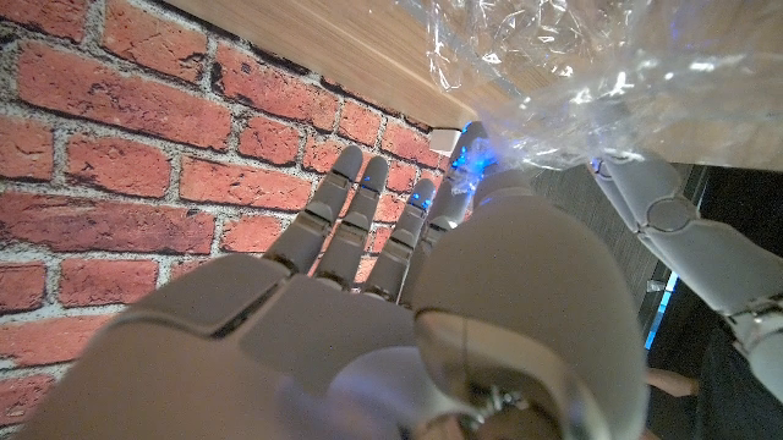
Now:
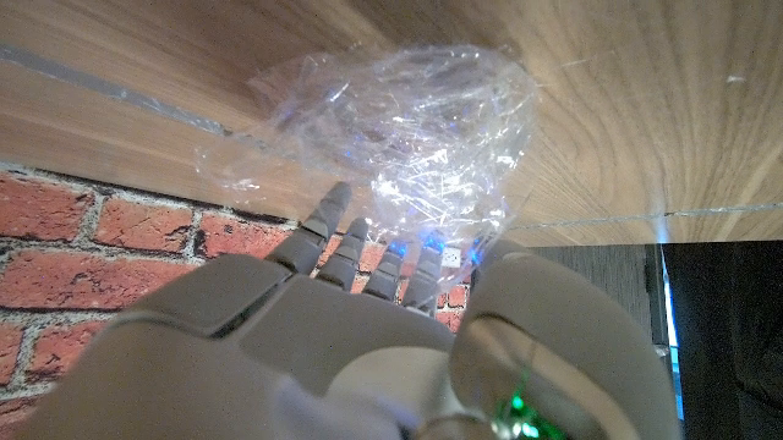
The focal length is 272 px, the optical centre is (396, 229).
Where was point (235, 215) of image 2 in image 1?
[253, 53]
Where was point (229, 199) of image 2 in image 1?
[245, 30]
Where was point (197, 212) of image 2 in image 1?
[212, 38]
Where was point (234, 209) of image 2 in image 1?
[251, 45]
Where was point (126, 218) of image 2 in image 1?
[134, 28]
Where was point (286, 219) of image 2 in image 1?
[308, 70]
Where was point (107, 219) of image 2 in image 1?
[113, 24]
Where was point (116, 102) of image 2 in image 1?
out of view
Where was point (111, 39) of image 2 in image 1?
out of view
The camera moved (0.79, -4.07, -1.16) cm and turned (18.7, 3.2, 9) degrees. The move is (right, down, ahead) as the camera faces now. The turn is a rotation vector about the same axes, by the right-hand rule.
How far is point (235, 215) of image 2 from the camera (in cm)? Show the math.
In image 1: (253, 53)
Lens distortion: small, but non-square pixels can throw off triangulation
Estimated depth ≈ 42.3 cm
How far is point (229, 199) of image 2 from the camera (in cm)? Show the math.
In image 1: (245, 30)
Lens distortion: small, but non-square pixels can throw off triangulation
Estimated depth ≈ 37.4 cm
